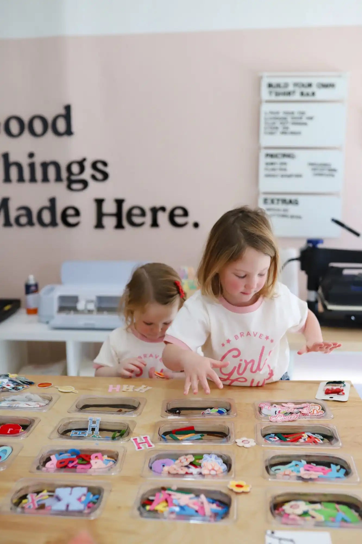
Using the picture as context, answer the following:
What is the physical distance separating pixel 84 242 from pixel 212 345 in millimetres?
1639

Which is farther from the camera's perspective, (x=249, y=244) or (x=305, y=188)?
(x=305, y=188)

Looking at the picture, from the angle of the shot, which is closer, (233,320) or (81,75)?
(233,320)

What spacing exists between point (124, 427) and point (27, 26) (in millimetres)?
2349

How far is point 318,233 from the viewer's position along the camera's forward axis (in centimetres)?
257

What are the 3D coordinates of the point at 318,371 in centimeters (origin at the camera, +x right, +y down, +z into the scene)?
(76, 55, 266)

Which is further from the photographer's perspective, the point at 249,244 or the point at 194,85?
the point at 194,85

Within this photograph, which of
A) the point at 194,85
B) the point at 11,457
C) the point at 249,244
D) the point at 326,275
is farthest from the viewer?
the point at 194,85

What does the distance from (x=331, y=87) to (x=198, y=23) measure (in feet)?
2.45

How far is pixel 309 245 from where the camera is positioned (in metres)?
2.21

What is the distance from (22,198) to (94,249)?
1.59 feet

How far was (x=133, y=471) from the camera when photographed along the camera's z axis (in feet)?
2.52

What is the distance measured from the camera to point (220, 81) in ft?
8.21

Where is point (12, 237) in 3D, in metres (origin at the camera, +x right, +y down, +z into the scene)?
(-0.94, -0.19, 2.70)

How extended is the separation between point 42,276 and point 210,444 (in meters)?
2.07

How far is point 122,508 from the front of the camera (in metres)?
0.68

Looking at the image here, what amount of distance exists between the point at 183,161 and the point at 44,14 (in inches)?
40.7

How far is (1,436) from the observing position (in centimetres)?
89

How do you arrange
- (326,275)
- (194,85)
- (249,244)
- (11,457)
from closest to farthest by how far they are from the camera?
(11,457) → (249,244) → (326,275) → (194,85)

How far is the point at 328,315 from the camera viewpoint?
84.0 inches

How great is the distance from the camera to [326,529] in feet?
2.10

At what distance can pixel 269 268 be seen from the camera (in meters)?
1.16

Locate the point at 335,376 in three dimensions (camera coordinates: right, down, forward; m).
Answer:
(0.84, 0.57, 2.64)
